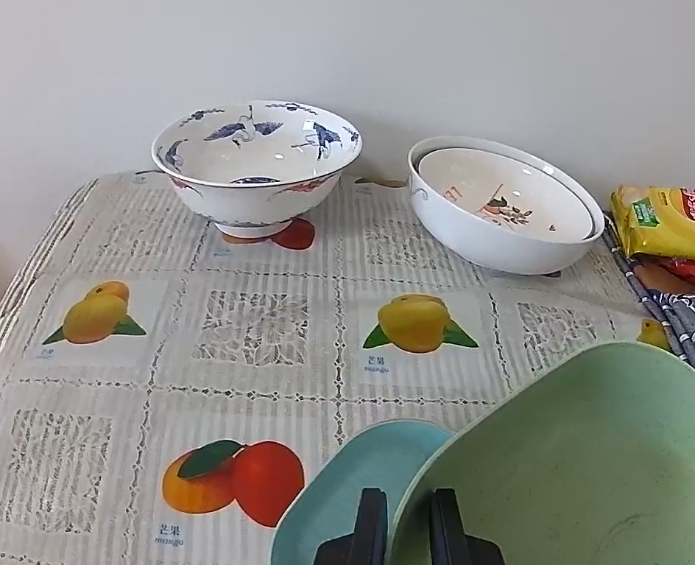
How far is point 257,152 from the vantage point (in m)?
0.449

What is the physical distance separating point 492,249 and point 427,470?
0.280m

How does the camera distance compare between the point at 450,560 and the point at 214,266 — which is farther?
the point at 214,266

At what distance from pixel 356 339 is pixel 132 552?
0.202 meters

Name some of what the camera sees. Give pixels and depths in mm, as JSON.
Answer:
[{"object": "teal plate", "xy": [333, 502], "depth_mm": 209}, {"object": "fruit-print tablecloth", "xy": [119, 406], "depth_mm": 258}, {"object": "blue-and-white bowl", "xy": [257, 163], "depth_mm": 447}]

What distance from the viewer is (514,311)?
13.85 inches

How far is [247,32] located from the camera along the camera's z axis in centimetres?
40.4

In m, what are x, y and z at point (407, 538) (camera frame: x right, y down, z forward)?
(0.014, 0.062, 0.098)

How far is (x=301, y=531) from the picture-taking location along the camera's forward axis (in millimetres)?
193

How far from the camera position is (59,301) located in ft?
1.053

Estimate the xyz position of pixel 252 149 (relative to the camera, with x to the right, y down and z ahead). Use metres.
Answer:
(-0.098, -0.139, 0.448)

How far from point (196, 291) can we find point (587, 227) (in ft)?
1.164

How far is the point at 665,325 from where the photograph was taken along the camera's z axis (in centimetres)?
37.1

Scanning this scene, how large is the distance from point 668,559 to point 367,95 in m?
0.469

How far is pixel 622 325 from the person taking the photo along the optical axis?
0.363 metres

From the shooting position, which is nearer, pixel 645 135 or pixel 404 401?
pixel 404 401

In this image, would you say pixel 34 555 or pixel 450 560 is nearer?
pixel 450 560

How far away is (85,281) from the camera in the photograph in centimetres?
34.0
